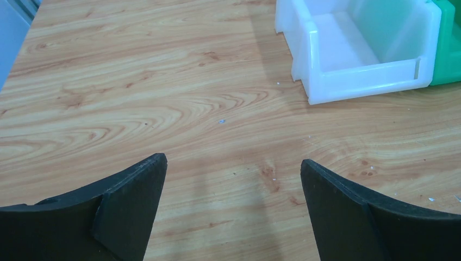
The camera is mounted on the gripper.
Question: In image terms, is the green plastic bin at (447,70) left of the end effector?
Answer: No.

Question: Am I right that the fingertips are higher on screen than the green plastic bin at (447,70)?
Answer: No.

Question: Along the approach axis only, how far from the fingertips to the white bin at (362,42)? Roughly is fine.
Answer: 21cm ahead.

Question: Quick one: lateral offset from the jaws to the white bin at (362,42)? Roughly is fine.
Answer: Something like 16cm to the right.

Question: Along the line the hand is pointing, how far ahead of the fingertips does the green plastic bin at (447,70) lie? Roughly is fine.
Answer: The green plastic bin at (447,70) is 11cm ahead.

